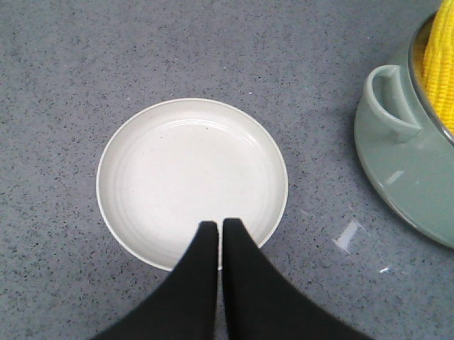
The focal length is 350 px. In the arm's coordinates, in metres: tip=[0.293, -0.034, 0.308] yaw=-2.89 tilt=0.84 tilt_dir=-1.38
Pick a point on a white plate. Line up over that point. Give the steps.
White plate: pixel (192, 180)
Spot straight below the gripper: (194, 298)
Offset right in the picture ≈ -0.007 m
Offset up in the picture ≈ 0.115 m
Picture right, in the arm's axes = (cos(yaw), sin(yaw)) = (cos(-2.89), sin(-2.89)) = (-0.969, -0.249)
Picture up, in the arm's axes = (-sin(yaw), cos(yaw)) = (0.249, -0.969)
Move = offset right * picture right + offset up * picture up = -0.007 * (-0.969, -0.249) + 0.115 * (0.249, -0.969) = (0.035, -0.110) m
New position = tip + move = (0.293, -0.034) + (0.035, -0.110) = (0.328, -0.144) m
Distance to move = sqrt(0.035^2 + (-0.110)^2) = 0.115 m
Lined up to begin with (within 0.02 m)? 0.115 >= 0.02, so no
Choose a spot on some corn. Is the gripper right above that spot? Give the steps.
Corn: pixel (441, 64)
Spot straight below the gripper: (194, 298)
Offset right in the picture ≈ 0.208 m
Offset up in the picture ≈ 0.188 m
Picture right, in the arm's axes = (cos(yaw), sin(yaw)) = (cos(-2.89), sin(-2.89)) = (-0.969, -0.249)
Picture up, in the arm's axes = (-sin(yaw), cos(yaw)) = (0.249, -0.969)
Move = offset right * picture right + offset up * picture up = 0.208 * (-0.969, -0.249) + 0.188 * (0.249, -0.969) = (-0.155, -0.234) m
New position = tip + move = (0.293, -0.034) + (-0.155, -0.234) = (0.138, -0.268) m
Distance to move = sqrt((-0.155)^2 + (-0.234)^2) = 0.281 m
Lined up (within 0.02 m)? 0.281 >= 0.02, so no
